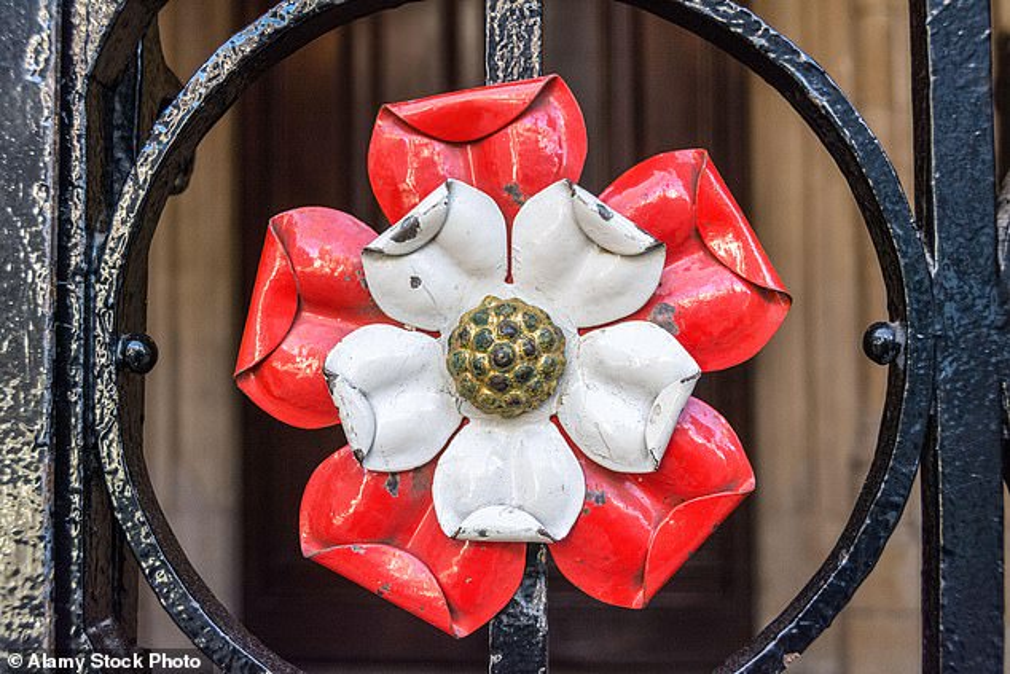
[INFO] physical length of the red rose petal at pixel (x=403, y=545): 8.2 cm
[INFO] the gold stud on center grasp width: 4.2 cm
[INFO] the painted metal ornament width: 18.8 cm
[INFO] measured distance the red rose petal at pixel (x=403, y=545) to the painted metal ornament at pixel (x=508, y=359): 8.2 cm
